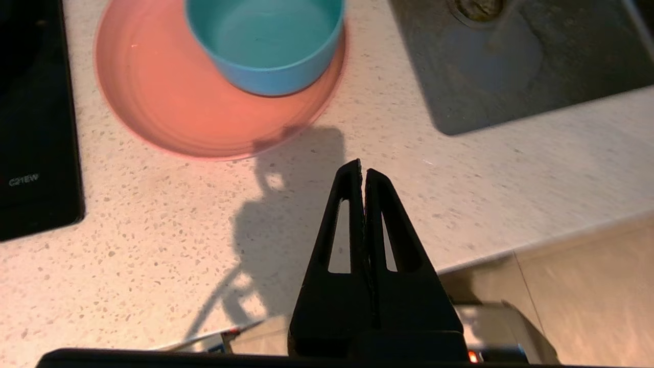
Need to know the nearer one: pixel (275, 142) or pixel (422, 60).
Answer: pixel (275, 142)
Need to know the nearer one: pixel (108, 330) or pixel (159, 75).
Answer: pixel (108, 330)
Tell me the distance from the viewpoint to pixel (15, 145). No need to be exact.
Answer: 26 cm
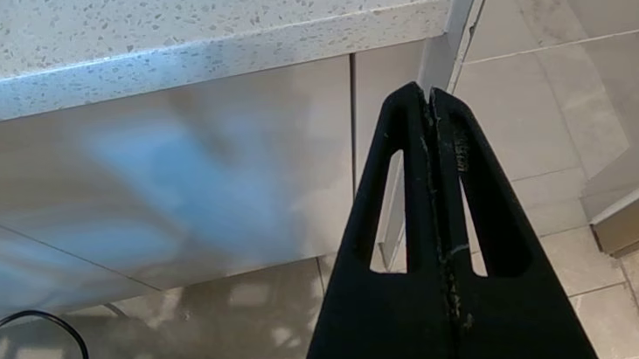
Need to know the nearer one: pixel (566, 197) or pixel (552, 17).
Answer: pixel (552, 17)
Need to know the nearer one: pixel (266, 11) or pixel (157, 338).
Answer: pixel (266, 11)
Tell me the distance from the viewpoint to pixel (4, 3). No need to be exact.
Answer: 31 cm
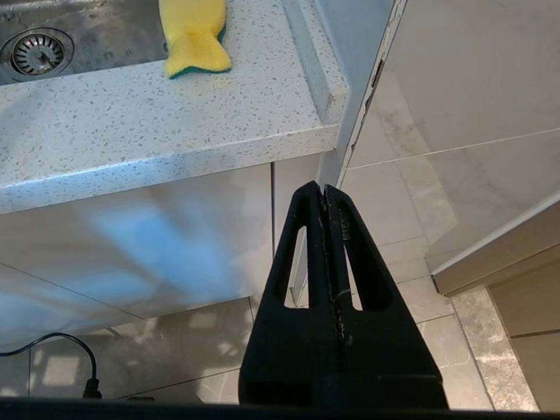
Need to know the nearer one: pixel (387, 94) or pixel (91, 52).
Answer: pixel (387, 94)
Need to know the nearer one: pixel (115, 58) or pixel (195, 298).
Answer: pixel (115, 58)
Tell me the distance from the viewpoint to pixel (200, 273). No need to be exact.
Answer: 70 cm
